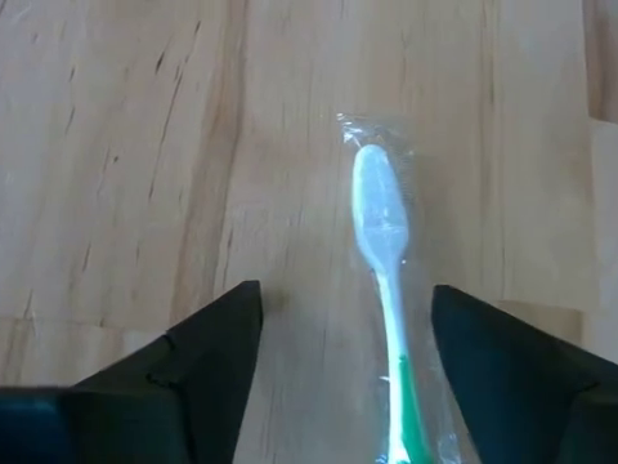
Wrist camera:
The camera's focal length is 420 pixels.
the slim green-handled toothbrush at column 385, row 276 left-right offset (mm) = right by 10
